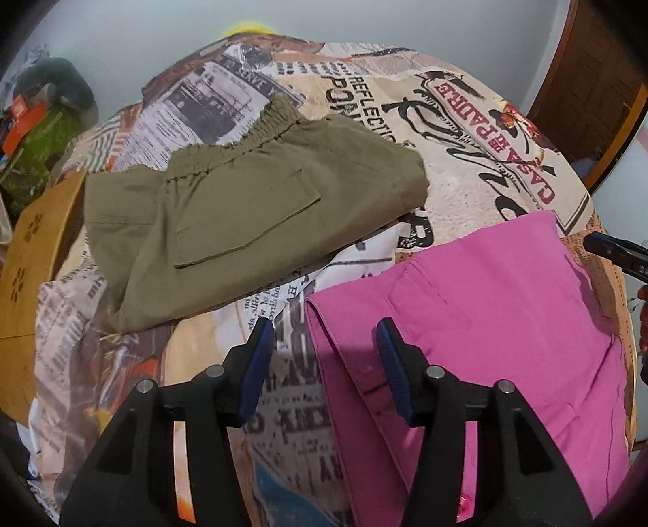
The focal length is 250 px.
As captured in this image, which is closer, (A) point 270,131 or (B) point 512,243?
(B) point 512,243

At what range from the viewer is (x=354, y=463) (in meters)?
0.091

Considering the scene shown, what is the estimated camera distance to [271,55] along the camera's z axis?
1.018 ft

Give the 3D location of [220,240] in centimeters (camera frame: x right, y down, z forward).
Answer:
(-7.4, -1.5, 16.5)

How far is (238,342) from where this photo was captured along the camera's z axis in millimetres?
140

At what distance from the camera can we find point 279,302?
15.2 centimetres

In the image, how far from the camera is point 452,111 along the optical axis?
302mm

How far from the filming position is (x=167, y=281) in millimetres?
161

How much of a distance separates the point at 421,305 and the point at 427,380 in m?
0.077

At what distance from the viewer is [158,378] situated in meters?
0.141

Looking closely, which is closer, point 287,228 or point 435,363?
point 435,363

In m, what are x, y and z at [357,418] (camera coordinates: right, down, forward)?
(0.016, 0.078, 0.105)

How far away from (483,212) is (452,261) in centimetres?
7.8

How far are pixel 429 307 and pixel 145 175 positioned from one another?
12.18 inches

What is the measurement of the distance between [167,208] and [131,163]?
0.528 feet

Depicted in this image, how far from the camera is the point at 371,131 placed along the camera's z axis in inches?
7.90

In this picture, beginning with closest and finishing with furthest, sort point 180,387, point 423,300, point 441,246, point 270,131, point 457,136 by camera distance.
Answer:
1. point 180,387
2. point 423,300
3. point 441,246
4. point 270,131
5. point 457,136

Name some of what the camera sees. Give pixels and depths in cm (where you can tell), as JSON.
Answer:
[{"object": "wooden door", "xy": [595, 81]}, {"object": "brown cardboard panel", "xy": [28, 251]}, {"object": "printed blanket", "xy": [466, 134], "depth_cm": 28.7}, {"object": "folded pink pants", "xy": [486, 324], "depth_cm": 13.9}]
